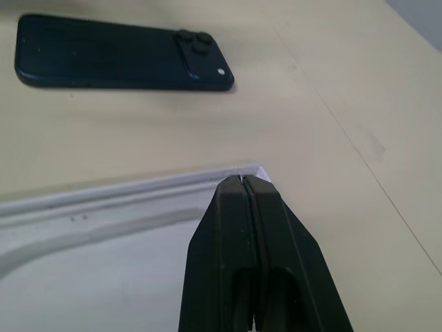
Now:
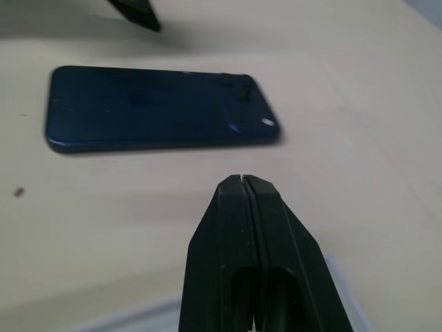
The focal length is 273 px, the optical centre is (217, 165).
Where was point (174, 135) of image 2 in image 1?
[137, 77]
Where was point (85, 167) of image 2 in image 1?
[55, 101]
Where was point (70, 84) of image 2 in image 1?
[38, 29]
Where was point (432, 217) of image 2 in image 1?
[362, 156]
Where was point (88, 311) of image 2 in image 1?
[61, 205]
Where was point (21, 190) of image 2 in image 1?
out of view
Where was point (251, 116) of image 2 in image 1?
[207, 67]
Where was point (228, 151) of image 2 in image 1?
[186, 96]
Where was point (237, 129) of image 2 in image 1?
[194, 76]
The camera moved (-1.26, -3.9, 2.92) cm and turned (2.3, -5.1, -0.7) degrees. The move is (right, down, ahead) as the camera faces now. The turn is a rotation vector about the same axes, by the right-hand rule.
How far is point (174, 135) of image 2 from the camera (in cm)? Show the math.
In image 1: (137, 77)
Lens distortion: small
Corrected for the turn = (137, 77) rotated by (-2.3, 5.1, 0.7) degrees = (165, 90)
Disparity in y = 90 - 135 = -45 px
Pixels from centre = 90 - 165 = -75 px
Depth = (focal length * move down - pixels from centre * move ahead) / disparity = (273 * (-3.9) - (-75) * 2.92) / (-45) = (-1064.7 - (-219)) / (-45) = -845.7 / (-45) = 18.8 cm
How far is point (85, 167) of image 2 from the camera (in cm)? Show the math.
In image 1: (55, 101)
Lens distortion: small
Corrected for the turn = (55, 101) rotated by (-2.3, 5.1, 0.7) degrees = (88, 113)
Disparity in y = 113 - 167 = -54 px
Pixels from centre = 113 - 165 = -52 px
Depth = (focal length * move down - pixels from centre * move ahead) / disparity = (273 * (-3.9) - (-52) * 2.92) / (-54) = (-1064.7 - (-151.84)) / (-54) = -912.86 / (-54) = 16.9 cm
